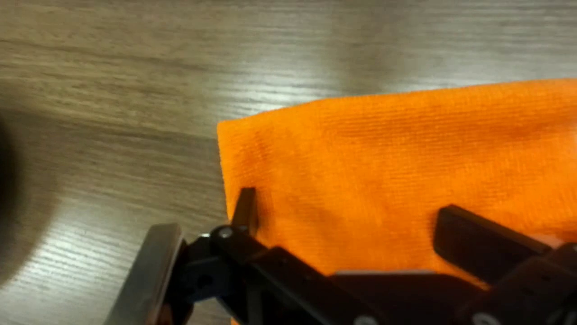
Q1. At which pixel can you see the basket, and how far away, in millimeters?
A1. no basket visible

Q2. For this image, determine the depth of point (x=74, y=90). [millimeters] Number only.
A2. 204

Q3. What's the distance to point (x=406, y=13) from the camera position (millimeters)? Number only.
A3. 167

Q4. Where in the image do you see the towel, and how far from the camera (in millimeters)?
A4. (x=383, y=149), 150 mm

